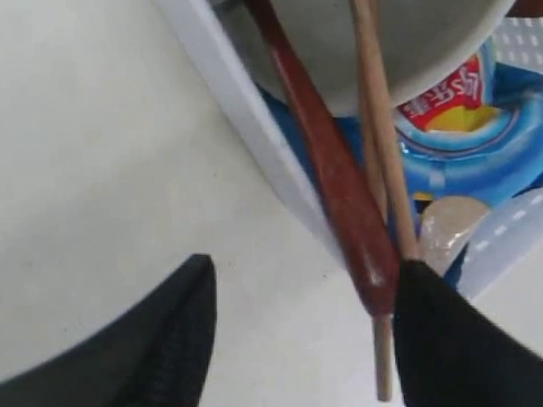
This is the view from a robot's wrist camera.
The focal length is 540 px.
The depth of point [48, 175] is 21 centimetres.
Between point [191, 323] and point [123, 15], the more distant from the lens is point [123, 15].
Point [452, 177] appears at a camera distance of 18 centimetres.
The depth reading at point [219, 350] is 11 centimetres.
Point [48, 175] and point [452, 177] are 15 centimetres apart.
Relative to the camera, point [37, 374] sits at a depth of 7 centimetres.
